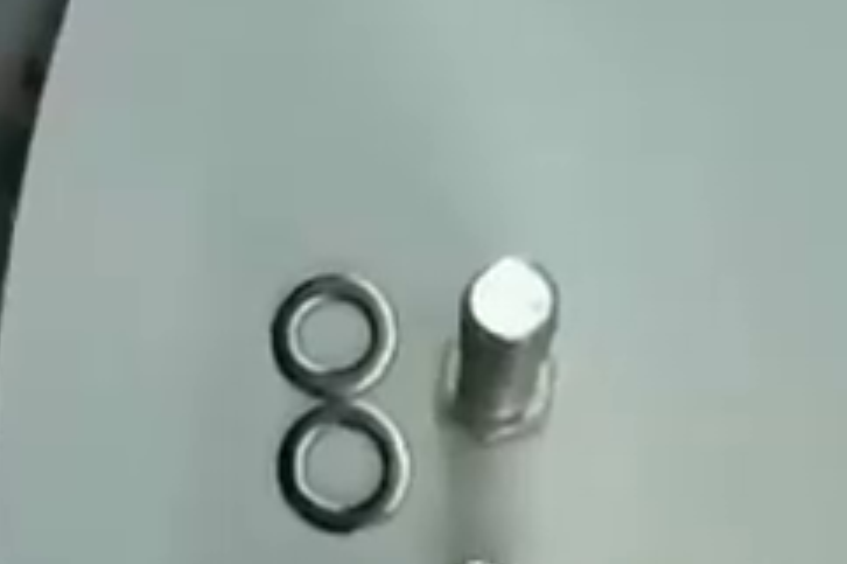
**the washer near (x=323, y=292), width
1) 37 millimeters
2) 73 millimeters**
1

